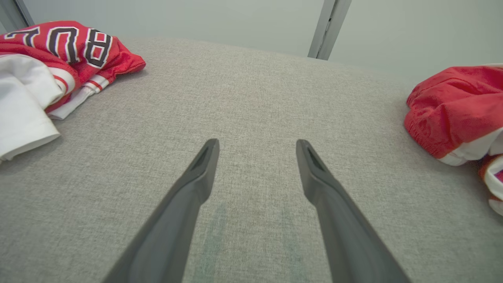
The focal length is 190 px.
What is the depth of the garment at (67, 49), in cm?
19.5
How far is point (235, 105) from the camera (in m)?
0.22
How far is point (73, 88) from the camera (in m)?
0.18
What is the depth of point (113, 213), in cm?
13.0
